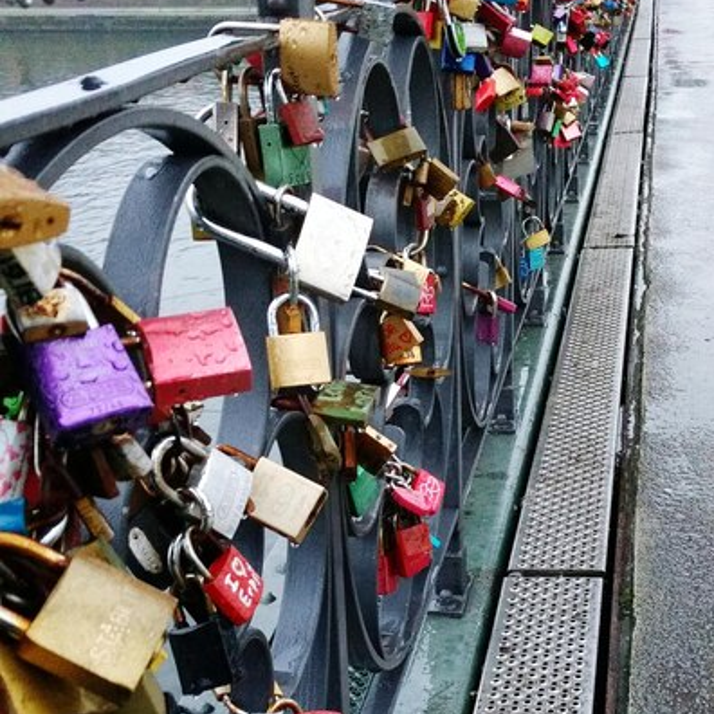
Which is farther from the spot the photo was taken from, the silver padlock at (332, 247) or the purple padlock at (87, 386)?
It's the silver padlock.
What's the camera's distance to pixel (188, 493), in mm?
I'd say 837 mm.
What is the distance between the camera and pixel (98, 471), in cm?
It's roughly 76.5 cm from the lens.
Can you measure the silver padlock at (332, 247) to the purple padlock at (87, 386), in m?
They're about 0.301 m apart.
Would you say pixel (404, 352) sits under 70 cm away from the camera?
No.
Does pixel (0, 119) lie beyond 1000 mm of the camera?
No.
